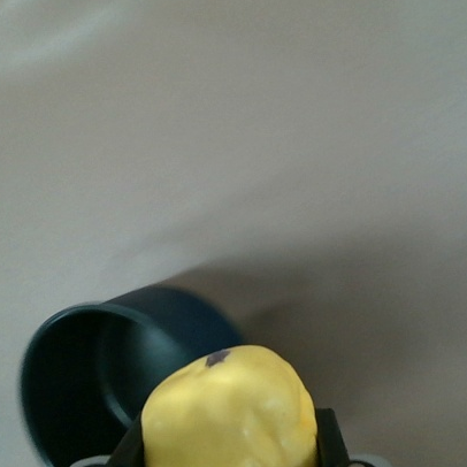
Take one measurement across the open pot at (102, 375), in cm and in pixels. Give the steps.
Real size ≈ 16.6 cm
Edge pixels: (28, 429), (189, 292)
Size in the image = √((189 - 28)² + (429 - 292)²) = 211 px
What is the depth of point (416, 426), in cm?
32.4
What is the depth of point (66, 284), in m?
0.406
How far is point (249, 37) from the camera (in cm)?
31.4
